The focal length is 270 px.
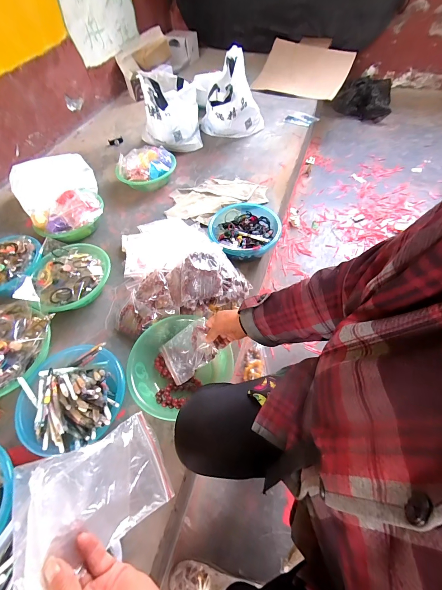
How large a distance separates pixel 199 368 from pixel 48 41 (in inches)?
67.41

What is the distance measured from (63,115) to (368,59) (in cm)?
192.2

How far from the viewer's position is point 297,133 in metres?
1.307

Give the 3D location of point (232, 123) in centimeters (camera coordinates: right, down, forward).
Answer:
(5.4, -79.1, 122.4)

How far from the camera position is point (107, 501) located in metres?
0.291

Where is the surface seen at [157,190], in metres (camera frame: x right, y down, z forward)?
(-0.260, -0.428, 1.092)

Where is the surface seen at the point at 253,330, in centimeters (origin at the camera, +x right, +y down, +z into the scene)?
(6.1, 6.6, 49.3)

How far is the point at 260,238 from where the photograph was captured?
2.679 feet

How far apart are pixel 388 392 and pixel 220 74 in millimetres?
1601

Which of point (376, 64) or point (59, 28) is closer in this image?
point (59, 28)

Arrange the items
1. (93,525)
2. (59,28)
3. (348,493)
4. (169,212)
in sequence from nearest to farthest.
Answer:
1. (348,493)
2. (93,525)
3. (169,212)
4. (59,28)

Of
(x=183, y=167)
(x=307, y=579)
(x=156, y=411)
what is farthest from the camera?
(x=183, y=167)

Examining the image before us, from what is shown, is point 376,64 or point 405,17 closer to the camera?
point 405,17

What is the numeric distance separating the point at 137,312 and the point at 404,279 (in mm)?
628

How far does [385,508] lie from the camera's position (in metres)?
0.167

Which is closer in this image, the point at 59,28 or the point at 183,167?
the point at 183,167

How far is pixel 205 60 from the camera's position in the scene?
2.131 meters

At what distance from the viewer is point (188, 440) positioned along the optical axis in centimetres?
38.5

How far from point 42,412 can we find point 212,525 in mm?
481

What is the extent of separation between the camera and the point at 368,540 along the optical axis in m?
0.181

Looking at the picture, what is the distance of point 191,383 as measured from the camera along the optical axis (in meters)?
0.634

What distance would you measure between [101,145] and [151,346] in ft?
3.902

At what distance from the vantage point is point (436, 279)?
0.173m
